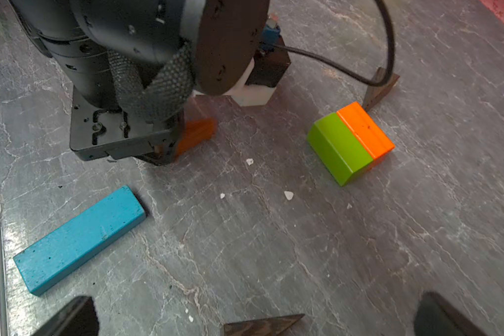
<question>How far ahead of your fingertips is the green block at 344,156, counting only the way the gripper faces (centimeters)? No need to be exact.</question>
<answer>Approximately 21cm.</answer>
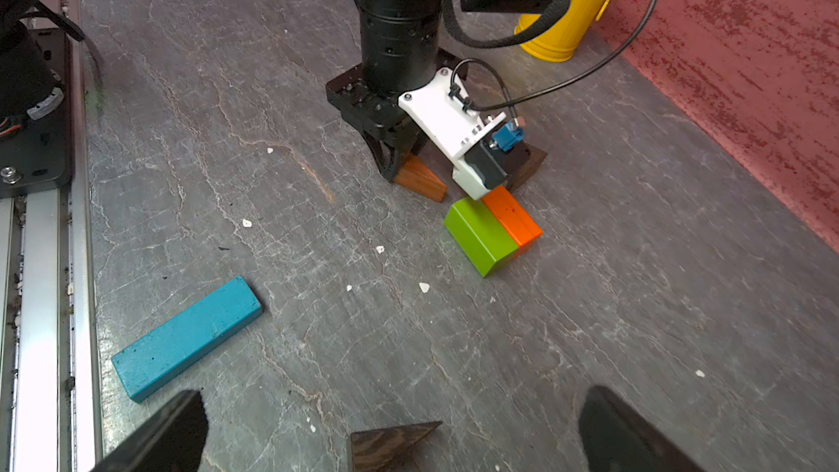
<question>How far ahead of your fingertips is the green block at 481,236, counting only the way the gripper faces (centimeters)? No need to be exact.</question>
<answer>Approximately 22cm.</answer>
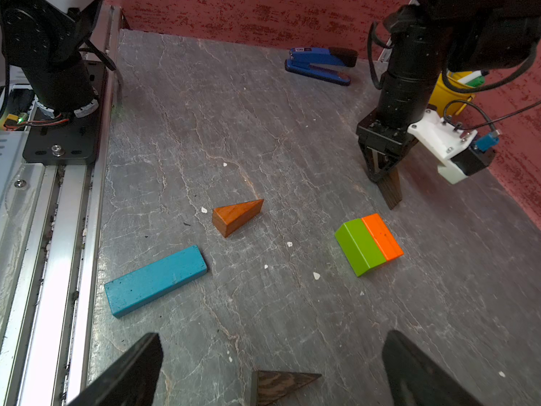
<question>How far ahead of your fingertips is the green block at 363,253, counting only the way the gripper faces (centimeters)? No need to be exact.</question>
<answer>Approximately 18cm.</answer>
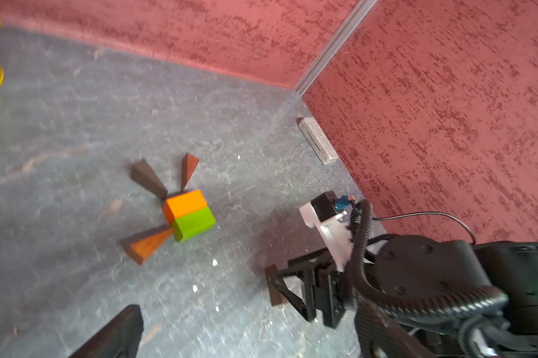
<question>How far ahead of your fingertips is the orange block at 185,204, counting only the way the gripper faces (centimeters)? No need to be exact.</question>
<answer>Approximately 24cm.</answer>
